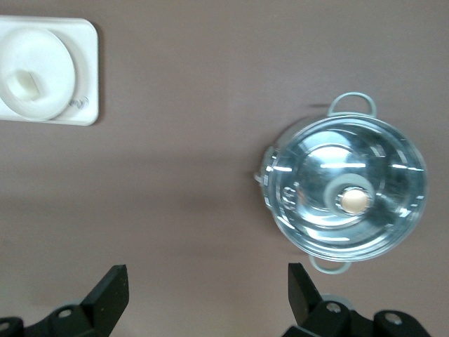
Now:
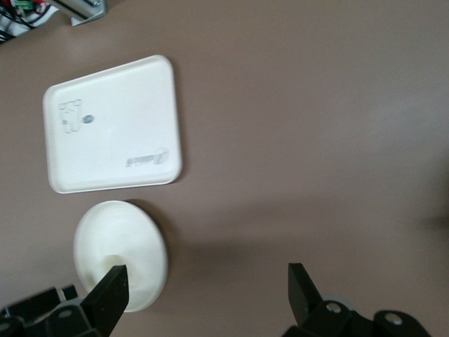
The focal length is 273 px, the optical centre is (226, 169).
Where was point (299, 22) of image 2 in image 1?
[195, 26]
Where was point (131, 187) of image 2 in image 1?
[55, 123]
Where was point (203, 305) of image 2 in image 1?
[105, 213]
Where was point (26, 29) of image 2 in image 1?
out of view
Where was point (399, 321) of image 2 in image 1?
on the gripper
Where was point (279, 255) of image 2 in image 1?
[161, 185]
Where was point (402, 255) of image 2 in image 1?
[231, 191]
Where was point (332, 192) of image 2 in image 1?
[198, 148]
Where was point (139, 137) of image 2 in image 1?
[64, 84]
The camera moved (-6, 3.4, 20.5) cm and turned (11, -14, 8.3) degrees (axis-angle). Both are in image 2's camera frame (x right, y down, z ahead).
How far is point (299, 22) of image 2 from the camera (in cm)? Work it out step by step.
In image 1: (195, 26)
Lens distortion: small
Corrected for the turn = (195, 26) rotated by (-11, 14, -8.3) degrees = (247, 89)
Parallax in y = 89 - 22 = 67 px
Pixels from centre = 89 - 169 = -80 px
Depth = (focal length * move down - pixels from centre * move ahead) / parallax = (273 * 3.4 - (-80) * 20.5) / 67 = (928.2 - (-1640)) / 67 = 2568.2 / 67 = 38.3 cm
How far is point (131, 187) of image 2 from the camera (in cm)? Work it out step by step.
In image 1: (55, 123)
Lens distortion: small
Corrected for the turn = (55, 123) rotated by (-11, 14, -8.3) degrees = (137, 196)
Parallax in y = 196 - 187 = 9 px, too small to triangulate
Depth by eye ~ 49.3 cm
